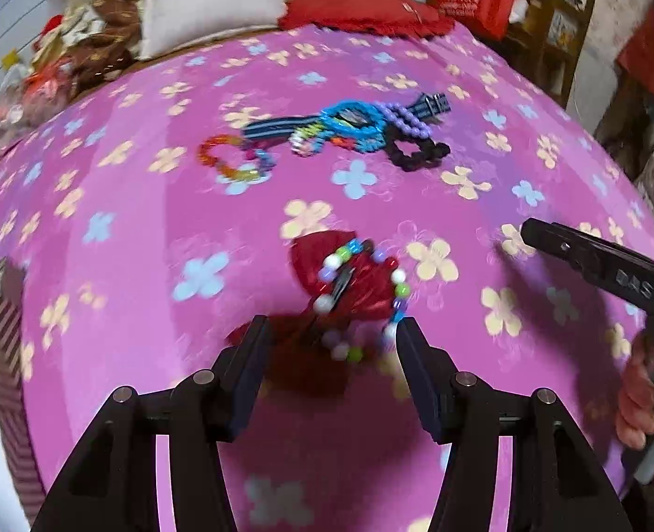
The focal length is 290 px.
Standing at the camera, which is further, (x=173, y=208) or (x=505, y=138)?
(x=505, y=138)

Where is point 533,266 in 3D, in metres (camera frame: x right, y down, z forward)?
(0.174, 0.002, 0.196)

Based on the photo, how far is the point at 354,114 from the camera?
10.36 inches

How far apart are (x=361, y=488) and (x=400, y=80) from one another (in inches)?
17.63

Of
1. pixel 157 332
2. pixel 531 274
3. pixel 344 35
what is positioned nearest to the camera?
pixel 157 332

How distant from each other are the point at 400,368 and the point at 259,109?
292 mm

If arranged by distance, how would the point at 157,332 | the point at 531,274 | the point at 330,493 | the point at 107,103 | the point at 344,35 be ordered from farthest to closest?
the point at 344,35 → the point at 107,103 → the point at 531,274 → the point at 157,332 → the point at 330,493

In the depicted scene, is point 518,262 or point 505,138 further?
point 505,138

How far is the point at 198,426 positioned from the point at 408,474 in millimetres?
133

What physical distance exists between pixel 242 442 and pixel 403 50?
1.963ft

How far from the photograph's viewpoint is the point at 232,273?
0.613 feet

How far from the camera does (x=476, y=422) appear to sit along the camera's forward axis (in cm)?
5.7

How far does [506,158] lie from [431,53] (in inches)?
11.88

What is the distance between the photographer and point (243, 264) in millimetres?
190

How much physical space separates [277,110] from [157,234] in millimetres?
186

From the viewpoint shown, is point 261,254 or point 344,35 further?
point 344,35

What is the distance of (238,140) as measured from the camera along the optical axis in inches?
9.72

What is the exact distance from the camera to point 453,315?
0.177 m

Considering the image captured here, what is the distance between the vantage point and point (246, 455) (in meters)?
0.133

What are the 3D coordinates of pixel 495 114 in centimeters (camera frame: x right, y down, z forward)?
(23.5, -20.9, 30.9)

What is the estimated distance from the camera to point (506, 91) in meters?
0.362

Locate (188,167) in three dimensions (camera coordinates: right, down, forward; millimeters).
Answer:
(-131, -91, 235)

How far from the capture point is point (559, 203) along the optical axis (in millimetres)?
235
